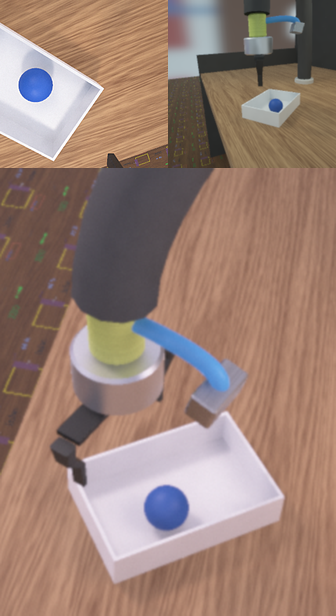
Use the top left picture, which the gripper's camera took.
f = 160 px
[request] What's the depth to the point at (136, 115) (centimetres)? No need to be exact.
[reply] I'd say 26 centimetres.
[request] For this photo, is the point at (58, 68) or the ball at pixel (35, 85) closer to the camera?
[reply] The ball at pixel (35, 85), I think.
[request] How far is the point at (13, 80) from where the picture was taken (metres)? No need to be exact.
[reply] The depth is 0.21 metres.
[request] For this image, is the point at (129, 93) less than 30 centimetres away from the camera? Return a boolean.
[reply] True
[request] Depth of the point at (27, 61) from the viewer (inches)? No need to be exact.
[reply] It's about 8 inches away.
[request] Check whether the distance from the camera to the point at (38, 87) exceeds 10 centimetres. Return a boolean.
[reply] True
